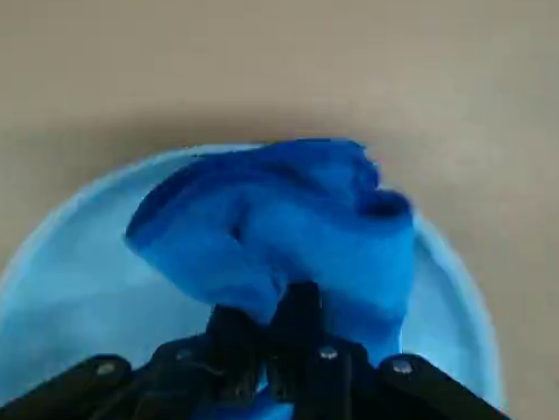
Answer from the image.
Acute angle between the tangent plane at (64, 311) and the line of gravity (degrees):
53
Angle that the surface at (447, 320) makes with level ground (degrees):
30
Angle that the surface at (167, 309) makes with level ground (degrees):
4
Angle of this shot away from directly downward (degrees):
9
